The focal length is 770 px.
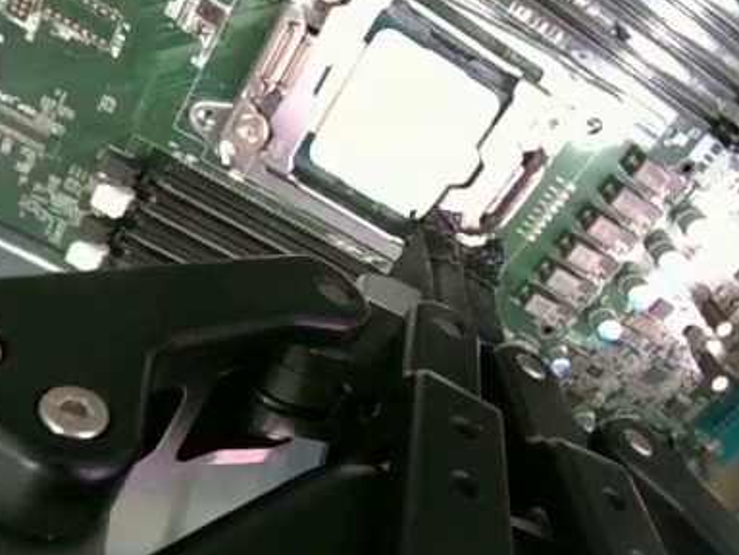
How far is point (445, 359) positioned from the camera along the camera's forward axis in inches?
4.26

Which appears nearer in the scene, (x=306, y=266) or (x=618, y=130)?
(x=306, y=266)

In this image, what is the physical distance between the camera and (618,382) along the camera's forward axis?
0.261 m

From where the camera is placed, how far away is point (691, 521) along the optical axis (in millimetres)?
101

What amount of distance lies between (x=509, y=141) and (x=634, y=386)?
104mm

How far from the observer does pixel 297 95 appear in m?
0.208

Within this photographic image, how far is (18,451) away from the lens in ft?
0.214

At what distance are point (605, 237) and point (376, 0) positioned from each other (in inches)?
3.74

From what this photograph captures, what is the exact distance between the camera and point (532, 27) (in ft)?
0.668

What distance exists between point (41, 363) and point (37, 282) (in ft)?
0.045

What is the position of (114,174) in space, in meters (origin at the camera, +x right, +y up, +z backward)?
(-0.069, 0.028, -0.210)

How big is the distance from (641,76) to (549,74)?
0.025 m

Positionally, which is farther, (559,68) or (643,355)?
(643,355)

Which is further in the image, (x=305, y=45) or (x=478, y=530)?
(x=305, y=45)

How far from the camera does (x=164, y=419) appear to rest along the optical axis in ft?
0.304

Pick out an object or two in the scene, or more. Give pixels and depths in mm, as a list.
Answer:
- silvery cpu cover (276, 76): 207 mm

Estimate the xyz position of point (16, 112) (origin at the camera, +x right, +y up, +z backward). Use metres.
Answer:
(-0.100, 0.046, -0.219)

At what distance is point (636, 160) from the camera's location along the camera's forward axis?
0.219m
